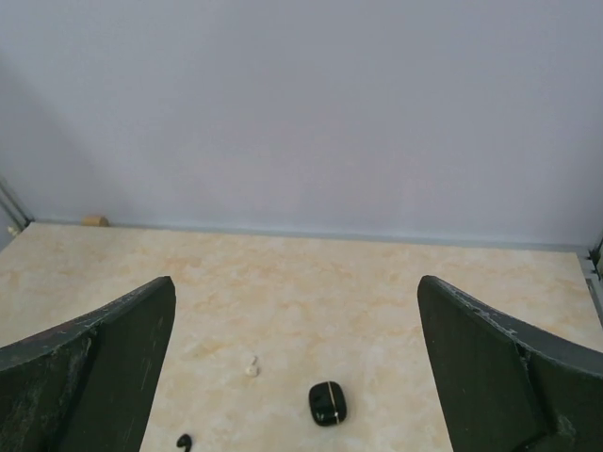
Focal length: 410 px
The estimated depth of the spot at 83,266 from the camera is 31.3 inches.
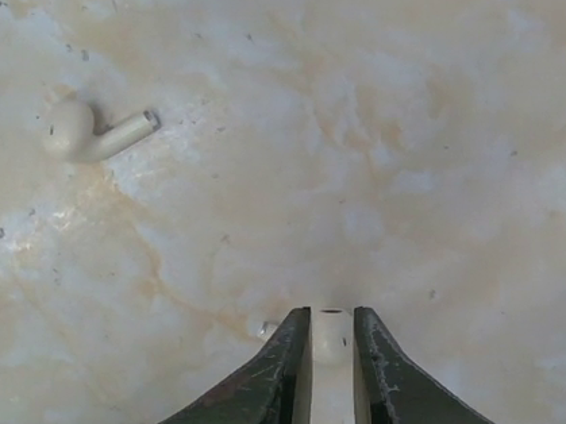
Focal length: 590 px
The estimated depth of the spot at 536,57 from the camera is 7.3 inches.
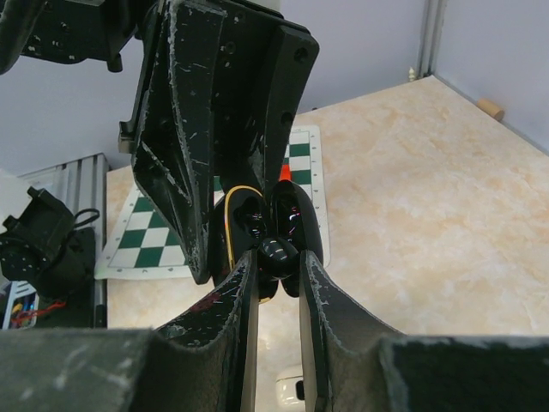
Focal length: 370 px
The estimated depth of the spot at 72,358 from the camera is 1.3 inches.
